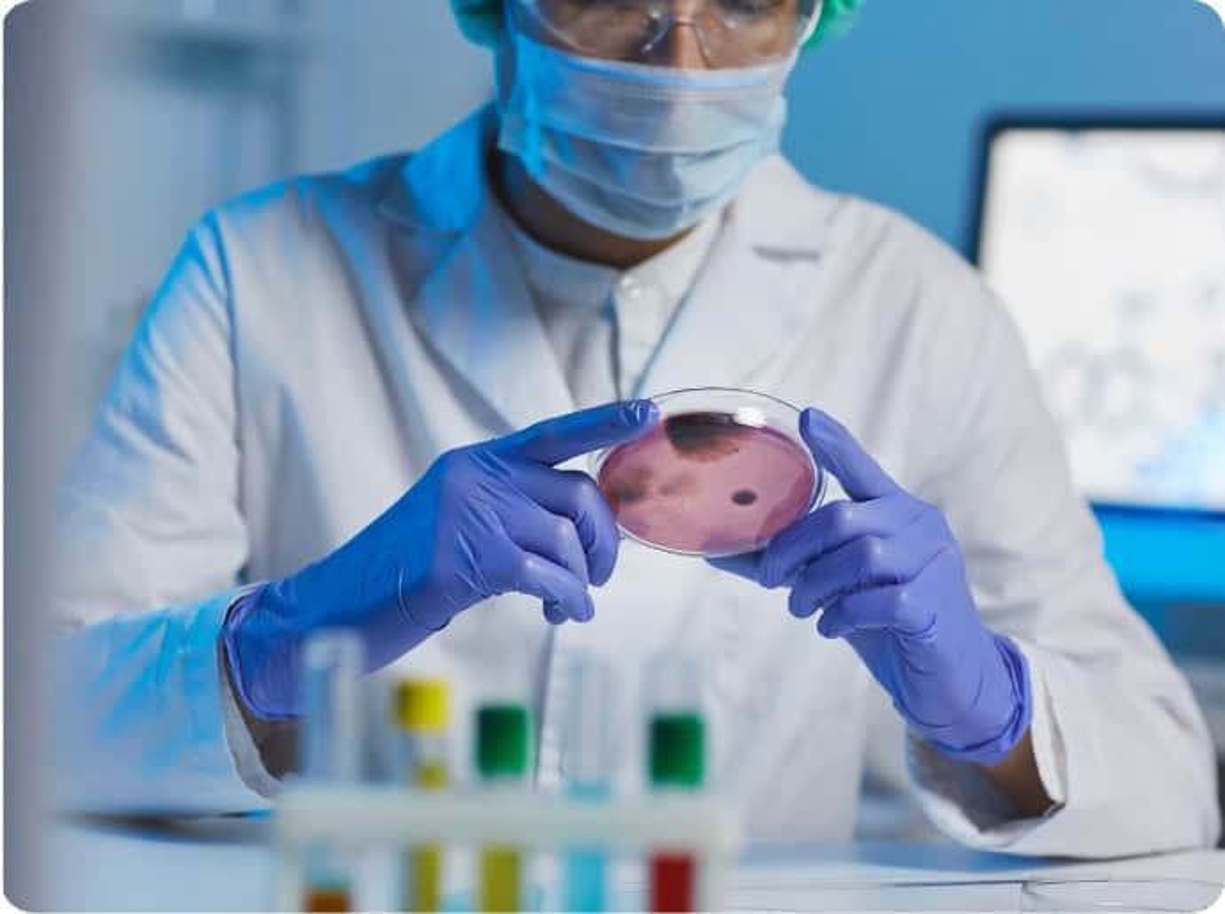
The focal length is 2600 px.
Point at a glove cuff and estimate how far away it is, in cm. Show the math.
Pixel: (1014, 721)
Edge pixels: (979, 764), (1023, 653)
Size in pixels = √((1023 - 979)² + (764 - 653)²) = 119 px
Real size ≈ 5.6 cm
Distance from the camera = focal length · real size / size in pixels = 2600 · 5.6 / 119 = 122.4 cm
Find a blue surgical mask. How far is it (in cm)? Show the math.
Pixel: (636, 135)
Edge pixels: (501, 121), (778, 146)
Size in pixels = √((778 - 501)² + (146 - 121)²) = 278 px
Real size ≈ 13.6 cm
Distance from the camera = focal length · real size / size in pixels = 2600 · 13.6 / 278 = 127.2 cm
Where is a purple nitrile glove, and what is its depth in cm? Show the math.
Pixel: (446, 556)
Edge pixels: (233, 669), (655, 421)
Size in pixels = √((655 - 233)² + (669 - 421)²) = 489 px
Real size ≈ 20.8 cm
Distance from the camera = focal length · real size / size in pixels = 2600 · 20.8 / 489 = 110.6 cm
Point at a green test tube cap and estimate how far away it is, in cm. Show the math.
Pixel: (677, 749)
Edge pixels: (677, 785), (679, 712)
Size in pixels = √((679 - 677)² + (785 - 712)²) = 73 px
Real size ≈ 2.4 cm
Distance from the camera = focal length · real size / size in pixels = 2600 · 2.4 / 73 = 85.5 cm
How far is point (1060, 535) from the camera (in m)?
1.350
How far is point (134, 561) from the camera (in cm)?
128.1
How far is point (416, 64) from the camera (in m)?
1.670
